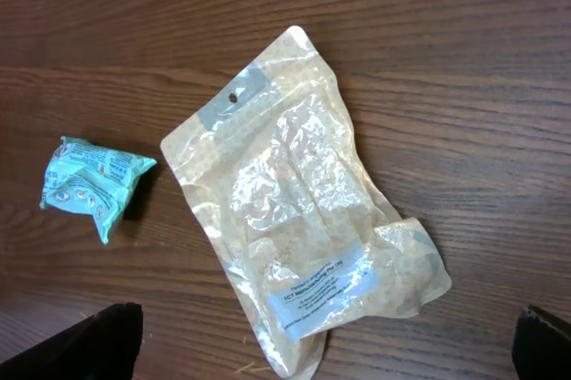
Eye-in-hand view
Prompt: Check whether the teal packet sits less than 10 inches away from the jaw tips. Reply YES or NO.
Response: NO.

